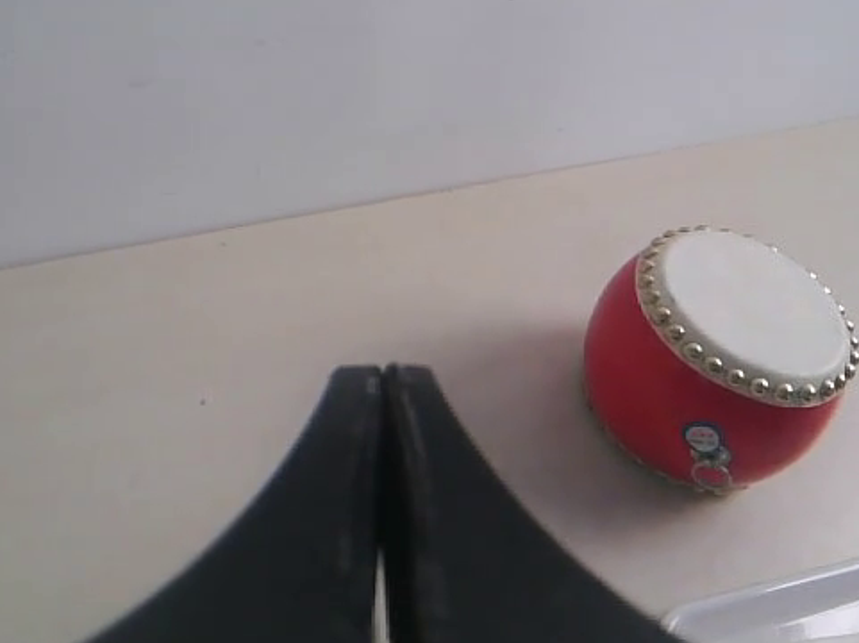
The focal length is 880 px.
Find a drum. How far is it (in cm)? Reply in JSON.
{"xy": [652, 359], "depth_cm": 47.4}
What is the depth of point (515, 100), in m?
0.642
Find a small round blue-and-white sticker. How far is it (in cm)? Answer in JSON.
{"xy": [702, 440], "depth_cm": 46.7}
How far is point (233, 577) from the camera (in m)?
0.069
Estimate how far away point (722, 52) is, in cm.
71.7
